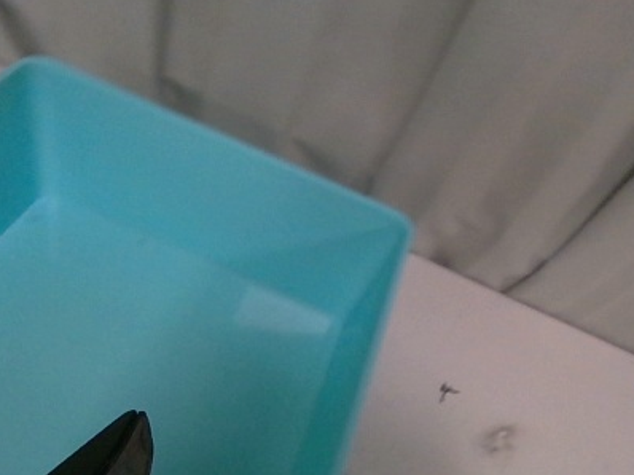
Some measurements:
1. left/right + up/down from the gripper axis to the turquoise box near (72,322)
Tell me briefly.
Move 16.9 centimetres to the left and 14.1 centimetres down.
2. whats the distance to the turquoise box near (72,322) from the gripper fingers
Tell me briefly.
Distance is 32.5 centimetres.
